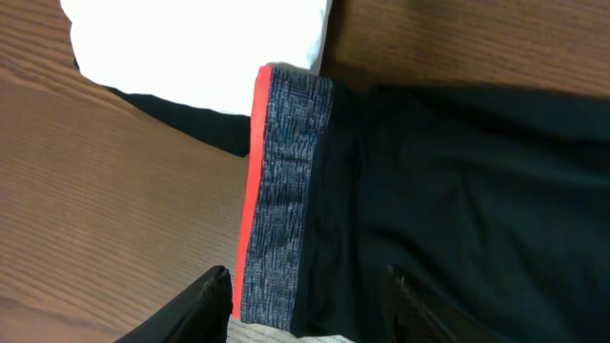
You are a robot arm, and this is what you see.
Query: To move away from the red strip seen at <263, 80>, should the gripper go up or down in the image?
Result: down
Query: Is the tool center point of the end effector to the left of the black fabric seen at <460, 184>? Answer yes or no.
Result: yes
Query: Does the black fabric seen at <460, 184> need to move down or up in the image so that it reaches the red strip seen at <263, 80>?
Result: up
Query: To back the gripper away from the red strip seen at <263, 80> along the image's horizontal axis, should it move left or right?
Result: right
